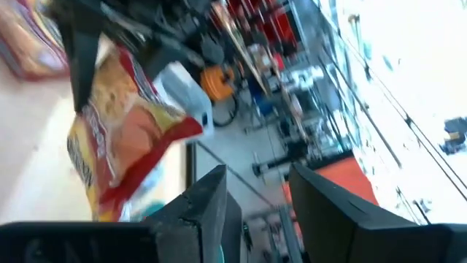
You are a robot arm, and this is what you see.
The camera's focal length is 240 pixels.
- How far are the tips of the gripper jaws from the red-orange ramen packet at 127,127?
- 3.0 in.
